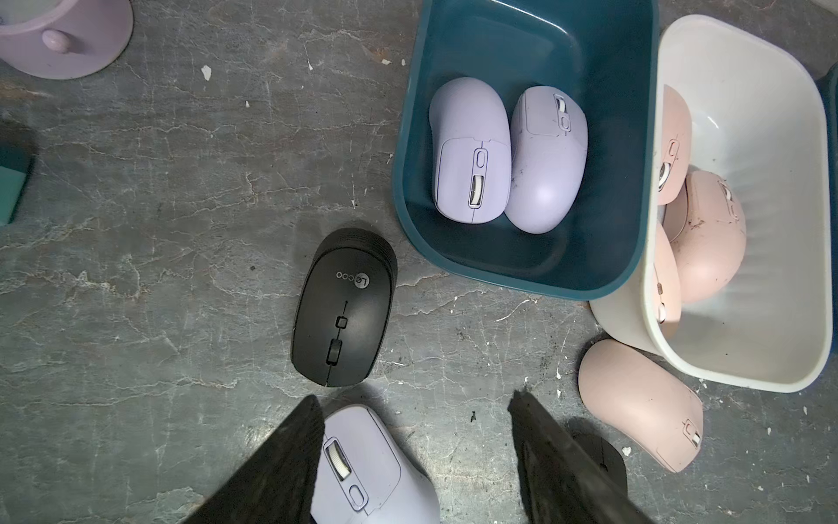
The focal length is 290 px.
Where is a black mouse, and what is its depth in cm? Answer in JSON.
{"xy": [350, 280], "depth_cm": 18.5}
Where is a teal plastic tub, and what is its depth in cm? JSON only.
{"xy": [583, 48], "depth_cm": 26.1}
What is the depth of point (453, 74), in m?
0.244
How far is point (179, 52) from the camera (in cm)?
21.0
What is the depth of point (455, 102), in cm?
21.1
